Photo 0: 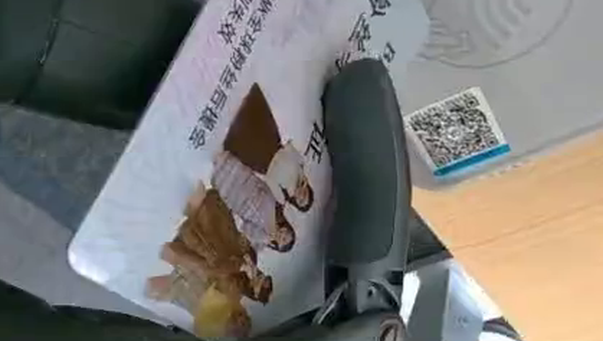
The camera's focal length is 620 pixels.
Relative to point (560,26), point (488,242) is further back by 100 mm.
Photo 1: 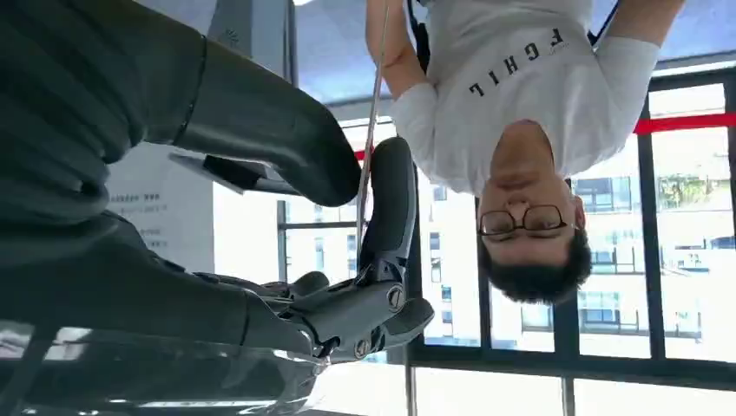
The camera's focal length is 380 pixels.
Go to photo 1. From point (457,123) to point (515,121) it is 111 mm.
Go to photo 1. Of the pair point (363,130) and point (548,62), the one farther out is point (363,130).
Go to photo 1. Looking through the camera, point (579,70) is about 715 mm away.
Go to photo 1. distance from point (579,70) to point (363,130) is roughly 2741 mm
